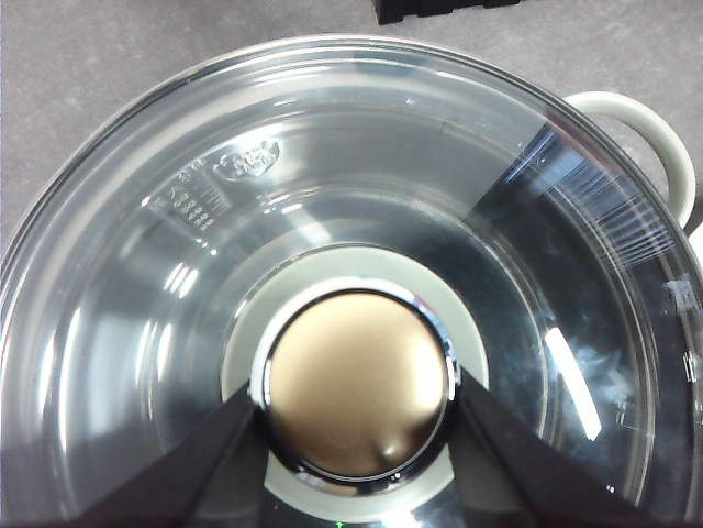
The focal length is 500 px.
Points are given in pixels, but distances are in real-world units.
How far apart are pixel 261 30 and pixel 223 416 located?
31.2 centimetres

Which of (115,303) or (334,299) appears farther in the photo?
(115,303)

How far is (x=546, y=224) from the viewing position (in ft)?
0.662

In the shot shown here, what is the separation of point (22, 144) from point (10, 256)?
8.49 inches

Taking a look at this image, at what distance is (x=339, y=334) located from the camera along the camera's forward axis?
4.25 inches

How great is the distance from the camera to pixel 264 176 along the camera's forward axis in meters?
0.206

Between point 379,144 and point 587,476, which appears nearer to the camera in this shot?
point 587,476

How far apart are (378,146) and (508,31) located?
0.206 meters

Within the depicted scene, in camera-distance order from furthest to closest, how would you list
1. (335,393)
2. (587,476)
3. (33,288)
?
(33,288) → (335,393) → (587,476)

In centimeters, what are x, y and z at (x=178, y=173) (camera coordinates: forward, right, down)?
(18.3, -6.8, -3.3)

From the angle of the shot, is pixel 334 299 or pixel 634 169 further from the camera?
pixel 634 169

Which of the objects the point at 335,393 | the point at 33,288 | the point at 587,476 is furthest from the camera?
the point at 33,288

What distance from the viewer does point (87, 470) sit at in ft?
0.582

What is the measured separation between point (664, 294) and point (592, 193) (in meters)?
0.043

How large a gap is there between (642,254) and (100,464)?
20.9 centimetres

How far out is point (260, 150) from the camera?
0.629ft

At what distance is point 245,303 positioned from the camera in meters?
0.208

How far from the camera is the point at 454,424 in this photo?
108 mm

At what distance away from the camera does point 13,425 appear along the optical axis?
0.159 meters

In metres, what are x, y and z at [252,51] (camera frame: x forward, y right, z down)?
(0.176, -0.040, -0.074)

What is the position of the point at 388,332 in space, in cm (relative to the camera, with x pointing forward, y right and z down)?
(10.8, 0.5, 1.5)

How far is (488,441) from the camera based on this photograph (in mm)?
90

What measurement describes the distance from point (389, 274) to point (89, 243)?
10.8 cm
